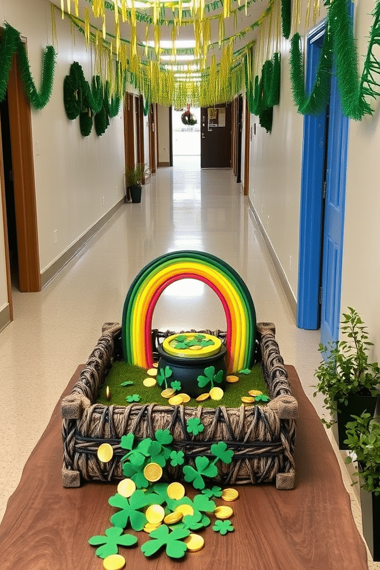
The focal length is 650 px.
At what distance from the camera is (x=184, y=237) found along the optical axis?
28.1 feet

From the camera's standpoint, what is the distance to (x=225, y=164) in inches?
802

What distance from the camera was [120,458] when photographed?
4.77 feet

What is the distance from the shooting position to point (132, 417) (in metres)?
1.47

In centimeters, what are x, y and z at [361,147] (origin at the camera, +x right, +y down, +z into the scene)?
(75, -60, 284)

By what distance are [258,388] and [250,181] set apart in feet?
33.3

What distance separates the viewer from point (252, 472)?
1.46 m

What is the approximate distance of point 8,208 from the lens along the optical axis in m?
6.58

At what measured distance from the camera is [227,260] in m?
6.99

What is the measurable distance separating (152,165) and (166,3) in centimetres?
1492

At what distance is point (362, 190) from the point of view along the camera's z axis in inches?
111

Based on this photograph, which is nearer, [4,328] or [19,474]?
[19,474]

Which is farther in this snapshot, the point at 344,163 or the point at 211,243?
the point at 211,243

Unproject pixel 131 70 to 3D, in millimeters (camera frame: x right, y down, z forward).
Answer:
(-474, -1746, 5240)

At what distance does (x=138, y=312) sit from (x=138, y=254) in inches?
225

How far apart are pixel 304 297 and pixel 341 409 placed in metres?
2.31

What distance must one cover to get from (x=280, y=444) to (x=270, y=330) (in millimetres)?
580

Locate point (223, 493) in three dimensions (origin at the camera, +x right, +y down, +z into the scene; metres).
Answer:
(0.07, 0.46, 1.44)

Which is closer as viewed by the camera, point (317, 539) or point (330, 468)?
point (317, 539)

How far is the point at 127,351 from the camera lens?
1938mm

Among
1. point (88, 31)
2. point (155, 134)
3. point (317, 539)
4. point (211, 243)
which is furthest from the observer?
point (155, 134)

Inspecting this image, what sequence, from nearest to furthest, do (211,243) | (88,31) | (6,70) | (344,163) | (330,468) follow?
(330,468) → (88,31) → (344,163) → (6,70) → (211,243)

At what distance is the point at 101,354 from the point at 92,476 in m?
0.43
